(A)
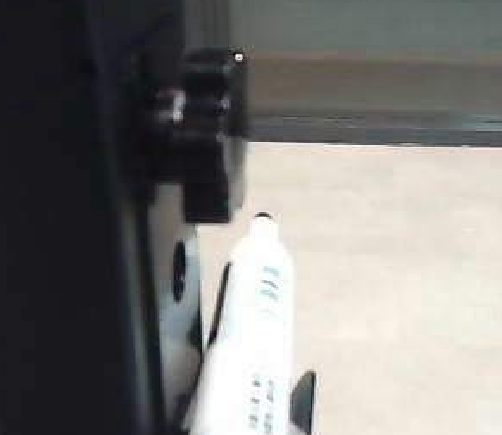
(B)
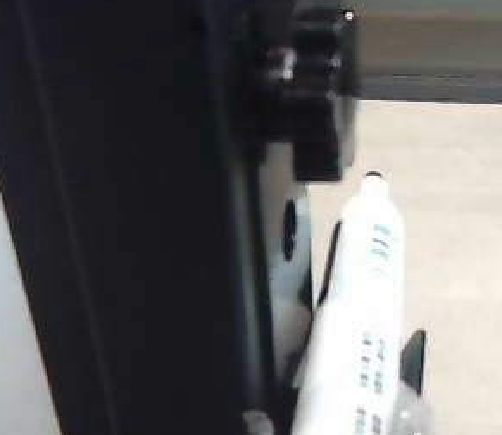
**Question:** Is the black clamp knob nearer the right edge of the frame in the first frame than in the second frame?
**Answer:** no

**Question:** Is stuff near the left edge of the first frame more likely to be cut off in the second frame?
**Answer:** no

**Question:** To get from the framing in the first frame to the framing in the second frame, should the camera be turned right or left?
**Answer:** left

